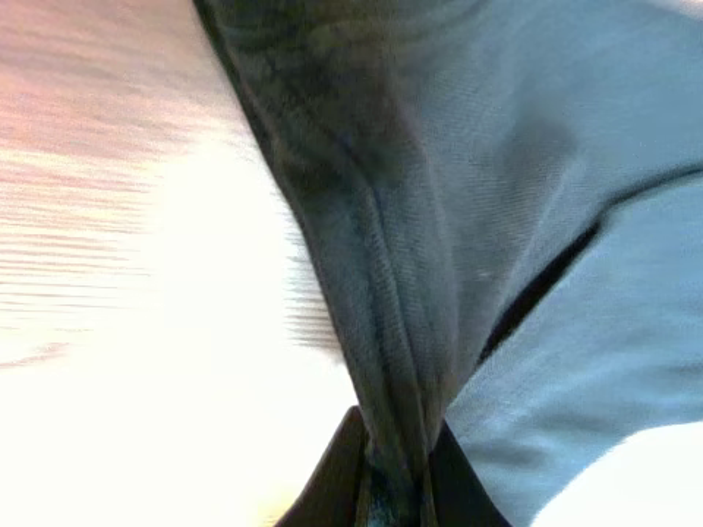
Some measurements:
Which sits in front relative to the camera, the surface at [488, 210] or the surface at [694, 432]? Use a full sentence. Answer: In this photo, of the surface at [488, 210] and the surface at [694, 432], the one closer to the camera is the surface at [488, 210].
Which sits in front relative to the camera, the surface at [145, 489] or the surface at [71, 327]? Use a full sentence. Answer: In this photo, of the surface at [145, 489] and the surface at [71, 327], the one closer to the camera is the surface at [71, 327].
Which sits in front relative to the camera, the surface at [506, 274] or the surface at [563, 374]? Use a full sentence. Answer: In this photo, of the surface at [506, 274] and the surface at [563, 374], the one closer to the camera is the surface at [506, 274].
